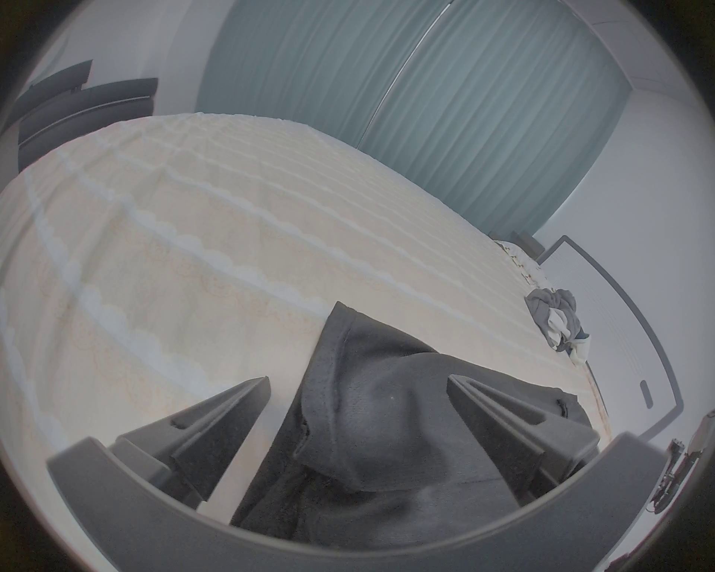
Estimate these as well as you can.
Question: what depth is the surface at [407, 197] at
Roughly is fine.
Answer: Estimated at 60 centimeters.

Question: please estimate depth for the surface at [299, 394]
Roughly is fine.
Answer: 10 centimeters from the camera.

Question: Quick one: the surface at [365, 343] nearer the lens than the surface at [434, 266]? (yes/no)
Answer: yes

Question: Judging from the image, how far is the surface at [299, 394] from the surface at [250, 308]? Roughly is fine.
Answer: Estimated: 6 centimeters.

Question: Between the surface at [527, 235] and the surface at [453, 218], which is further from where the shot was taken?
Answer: It's the surface at [527, 235].

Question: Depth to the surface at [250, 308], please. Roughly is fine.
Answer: Approximately 12 centimeters.

